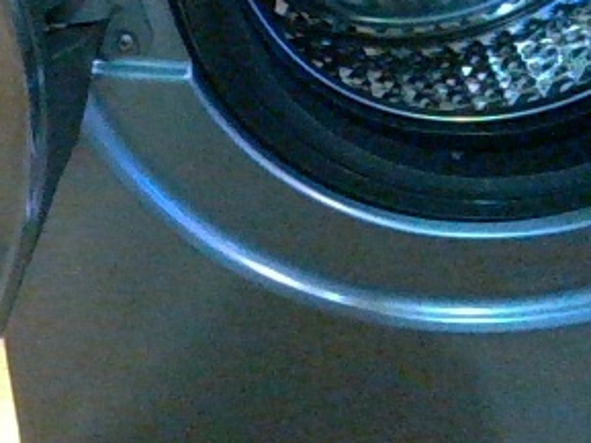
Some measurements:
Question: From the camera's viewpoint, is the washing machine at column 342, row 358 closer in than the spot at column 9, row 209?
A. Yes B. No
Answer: B.

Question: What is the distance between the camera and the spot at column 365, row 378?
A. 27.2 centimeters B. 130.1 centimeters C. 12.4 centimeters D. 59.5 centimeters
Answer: D.

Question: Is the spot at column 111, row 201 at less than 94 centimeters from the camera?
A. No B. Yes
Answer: B.

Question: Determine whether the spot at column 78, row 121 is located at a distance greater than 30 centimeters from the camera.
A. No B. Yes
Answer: B.

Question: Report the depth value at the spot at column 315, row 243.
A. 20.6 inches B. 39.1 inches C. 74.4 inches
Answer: A.

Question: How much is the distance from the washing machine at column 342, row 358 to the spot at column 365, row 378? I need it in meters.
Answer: 0.027 meters

